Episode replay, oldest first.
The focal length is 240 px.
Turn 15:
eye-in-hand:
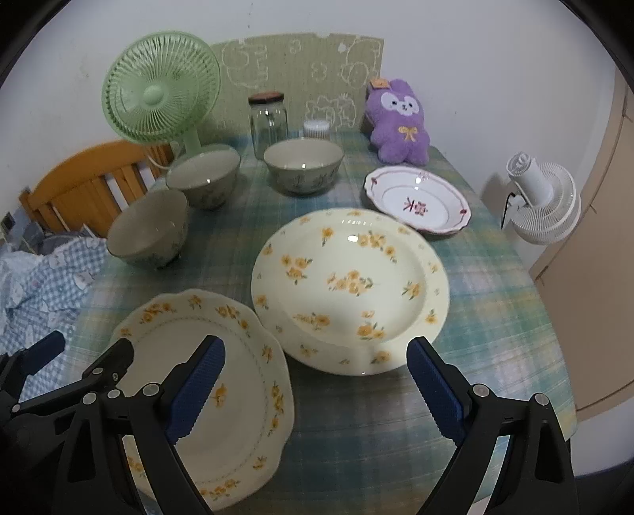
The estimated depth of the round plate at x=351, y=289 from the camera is 26.5 cm.
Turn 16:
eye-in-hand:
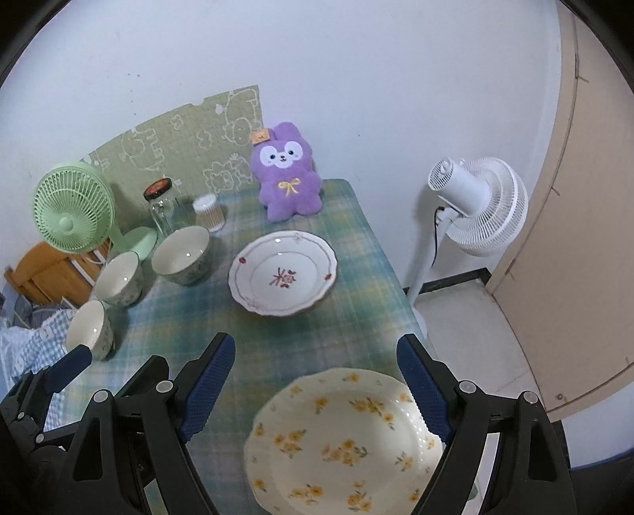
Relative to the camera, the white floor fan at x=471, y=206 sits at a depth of 51.0 cm.
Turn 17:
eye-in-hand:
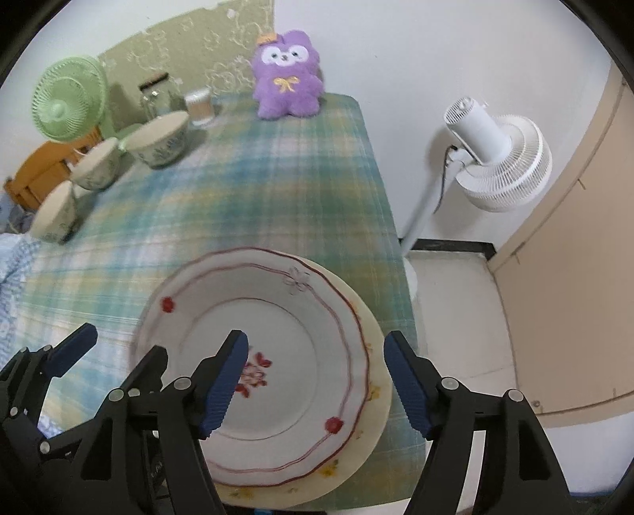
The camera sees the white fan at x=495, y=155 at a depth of 38.4 cm.
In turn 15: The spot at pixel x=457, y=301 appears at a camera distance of 25.8 cm.
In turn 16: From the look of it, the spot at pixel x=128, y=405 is 6.1 cm from the camera.
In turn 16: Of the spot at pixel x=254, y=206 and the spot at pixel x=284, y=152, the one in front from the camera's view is the spot at pixel x=284, y=152.
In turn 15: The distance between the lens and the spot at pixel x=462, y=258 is 29.9 cm.
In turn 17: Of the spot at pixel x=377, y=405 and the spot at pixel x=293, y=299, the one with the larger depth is the spot at pixel x=293, y=299.
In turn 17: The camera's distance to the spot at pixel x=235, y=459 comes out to 12.6 cm.
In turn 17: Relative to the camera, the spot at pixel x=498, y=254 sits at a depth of 99.7 cm.
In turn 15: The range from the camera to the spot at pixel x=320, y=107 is 49.6 cm.
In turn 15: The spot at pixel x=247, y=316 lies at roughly 21.4 cm from the camera.
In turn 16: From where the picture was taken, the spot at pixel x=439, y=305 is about 114.5 cm away.
